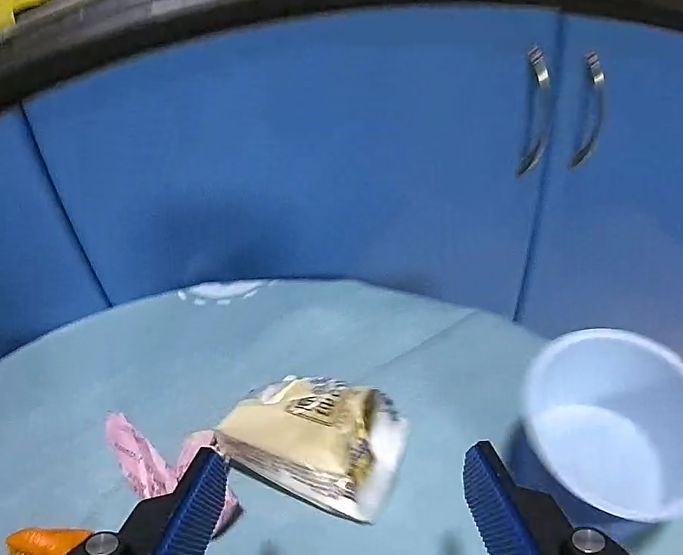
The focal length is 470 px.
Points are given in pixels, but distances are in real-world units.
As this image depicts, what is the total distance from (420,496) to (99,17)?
0.965 ft

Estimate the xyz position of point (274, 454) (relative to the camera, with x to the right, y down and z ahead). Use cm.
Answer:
(-2.6, 6.8, 17.0)

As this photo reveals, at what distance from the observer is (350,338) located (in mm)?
255

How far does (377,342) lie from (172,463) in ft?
0.41

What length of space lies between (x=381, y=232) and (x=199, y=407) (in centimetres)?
19.8

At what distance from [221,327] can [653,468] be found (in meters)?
0.24

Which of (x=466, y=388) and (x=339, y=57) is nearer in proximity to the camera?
(x=466, y=388)

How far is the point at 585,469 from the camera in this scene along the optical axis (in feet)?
0.55

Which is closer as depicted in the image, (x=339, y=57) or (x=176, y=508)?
(x=176, y=508)

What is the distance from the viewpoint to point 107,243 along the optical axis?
0.928 ft

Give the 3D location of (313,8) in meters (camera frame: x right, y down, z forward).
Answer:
(-0.016, -0.160, 0.242)

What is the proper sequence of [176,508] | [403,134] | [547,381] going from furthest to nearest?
[403,134] → [547,381] → [176,508]

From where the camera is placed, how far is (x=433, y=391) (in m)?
0.22

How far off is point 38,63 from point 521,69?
0.32 metres

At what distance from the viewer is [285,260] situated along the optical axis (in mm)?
344

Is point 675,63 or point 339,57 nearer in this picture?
point 339,57

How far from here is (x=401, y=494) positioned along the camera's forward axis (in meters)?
0.18

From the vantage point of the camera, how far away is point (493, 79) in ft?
1.01

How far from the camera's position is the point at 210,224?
305 mm

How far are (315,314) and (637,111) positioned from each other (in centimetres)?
37.2

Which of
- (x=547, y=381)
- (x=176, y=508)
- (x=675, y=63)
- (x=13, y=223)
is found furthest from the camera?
(x=675, y=63)

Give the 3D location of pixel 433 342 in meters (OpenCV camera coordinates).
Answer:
(0.050, 0.035, 0.246)

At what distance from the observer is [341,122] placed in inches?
11.56
